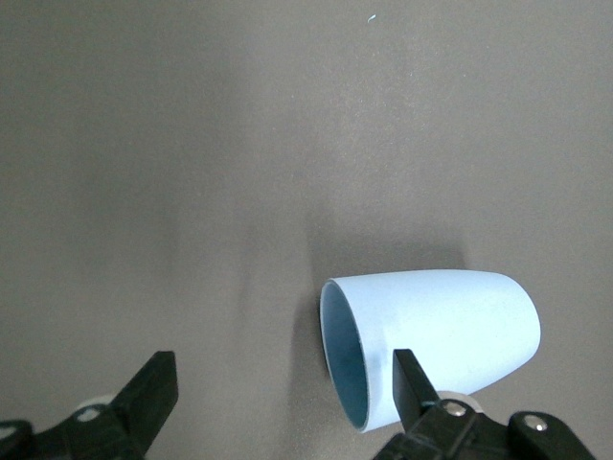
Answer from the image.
Question: Say which is nearer to the lens: the surface at <331, 435> or the cup near <450, 326>.
Answer: The cup near <450, 326>.

Question: depth of the surface at <420, 160>
No need to be exact.
Answer: 26 centimetres.

Question: I'd like to know the distance between the cup near <450, 326> and the surface at <393, 368>. No need to be exact.
Answer: 4 centimetres.

